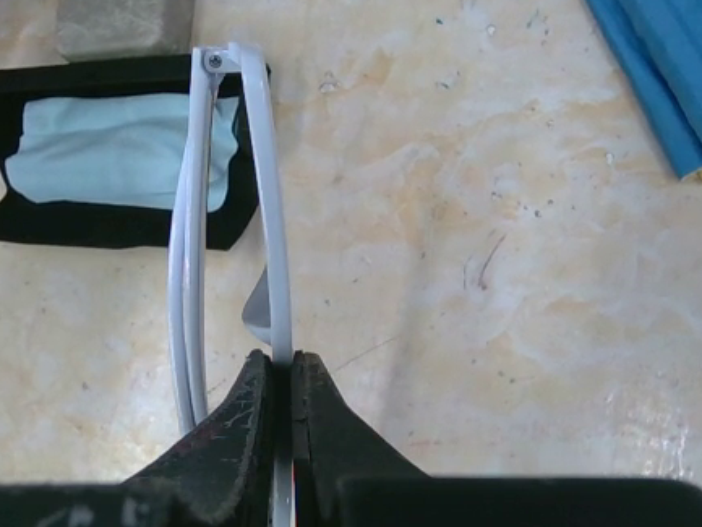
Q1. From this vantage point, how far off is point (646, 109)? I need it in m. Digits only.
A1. 0.283

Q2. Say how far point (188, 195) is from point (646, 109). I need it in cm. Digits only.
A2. 22.6

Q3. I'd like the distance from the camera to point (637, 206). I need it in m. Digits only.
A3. 0.285

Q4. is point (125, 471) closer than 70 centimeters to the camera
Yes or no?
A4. Yes.

